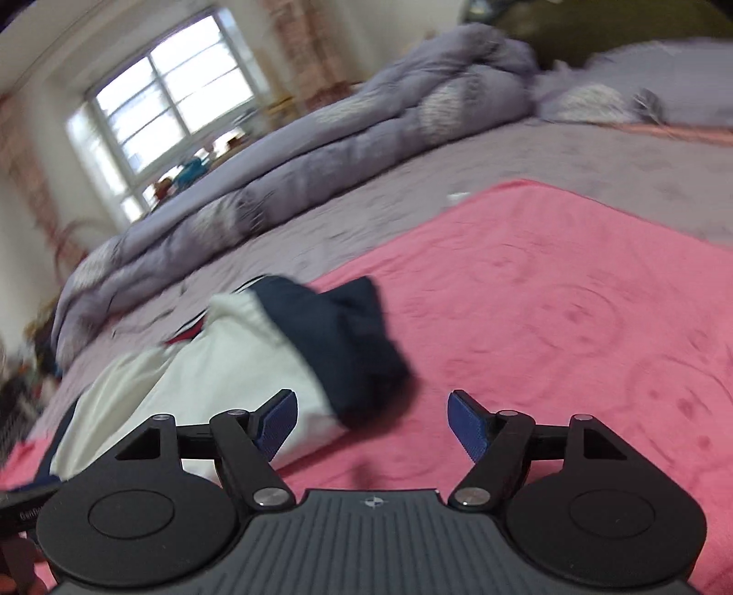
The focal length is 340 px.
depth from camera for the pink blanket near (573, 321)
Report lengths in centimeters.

20.0 centimeters

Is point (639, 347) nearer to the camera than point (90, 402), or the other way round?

point (639, 347)

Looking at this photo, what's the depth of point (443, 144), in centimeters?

77.0 centimeters

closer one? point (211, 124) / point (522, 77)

point (522, 77)

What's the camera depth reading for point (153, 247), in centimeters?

84.1 centimeters

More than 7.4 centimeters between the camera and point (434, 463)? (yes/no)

yes

